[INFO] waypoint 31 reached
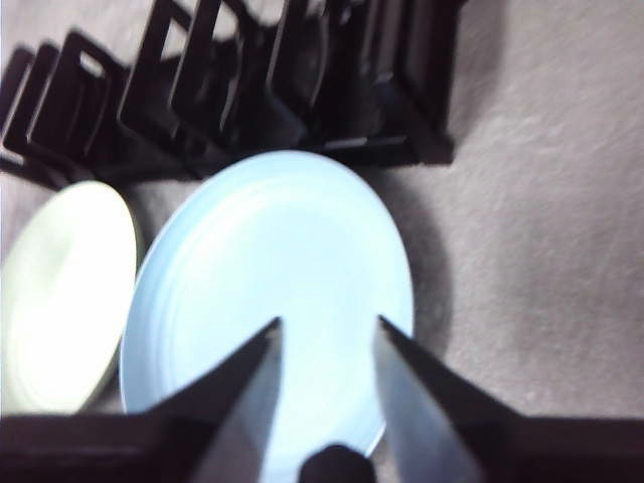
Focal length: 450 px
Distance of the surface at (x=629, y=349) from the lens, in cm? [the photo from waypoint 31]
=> 18.2
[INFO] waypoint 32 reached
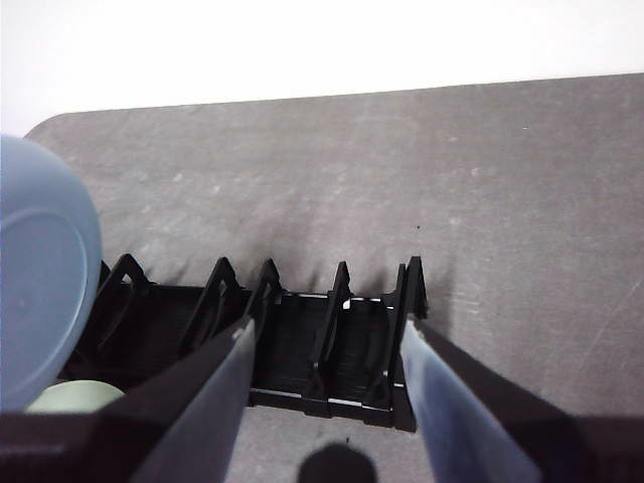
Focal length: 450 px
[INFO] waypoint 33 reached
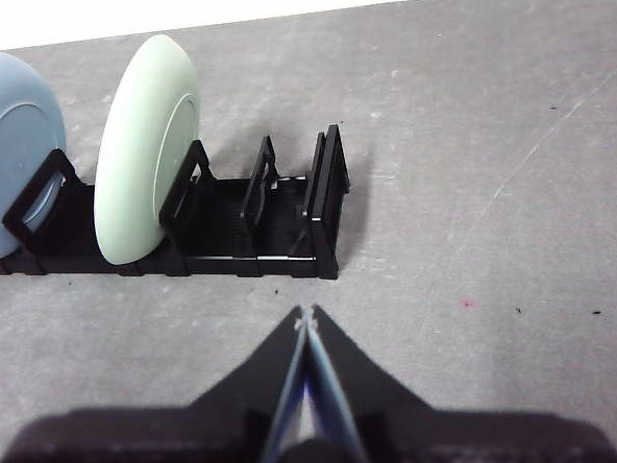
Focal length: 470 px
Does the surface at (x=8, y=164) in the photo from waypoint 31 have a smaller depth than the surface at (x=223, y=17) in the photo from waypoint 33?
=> yes
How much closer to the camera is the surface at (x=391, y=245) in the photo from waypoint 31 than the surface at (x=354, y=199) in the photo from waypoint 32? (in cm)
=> 33.4
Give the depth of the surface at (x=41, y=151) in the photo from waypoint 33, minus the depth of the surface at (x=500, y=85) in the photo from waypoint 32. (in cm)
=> -18.2
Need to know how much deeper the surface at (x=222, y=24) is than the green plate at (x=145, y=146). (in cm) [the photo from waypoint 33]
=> 45.6
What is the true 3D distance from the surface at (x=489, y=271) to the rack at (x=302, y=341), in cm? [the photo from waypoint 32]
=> 19.7
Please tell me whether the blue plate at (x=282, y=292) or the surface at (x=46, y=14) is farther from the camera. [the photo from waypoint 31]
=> surface at (x=46, y=14)
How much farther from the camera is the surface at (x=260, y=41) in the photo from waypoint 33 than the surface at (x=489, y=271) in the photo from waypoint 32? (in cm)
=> 27.6
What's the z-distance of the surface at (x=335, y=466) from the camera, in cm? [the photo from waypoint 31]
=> 11.0
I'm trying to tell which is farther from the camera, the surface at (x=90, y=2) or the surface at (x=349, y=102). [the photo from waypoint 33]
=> surface at (x=90, y=2)
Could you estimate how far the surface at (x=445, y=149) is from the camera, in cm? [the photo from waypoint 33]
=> 49.0
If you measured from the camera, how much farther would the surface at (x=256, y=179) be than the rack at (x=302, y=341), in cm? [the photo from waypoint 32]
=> 20.8
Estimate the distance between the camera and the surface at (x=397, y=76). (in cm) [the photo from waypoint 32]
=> 69.8
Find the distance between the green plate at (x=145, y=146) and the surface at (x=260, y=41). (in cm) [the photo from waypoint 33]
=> 45.9
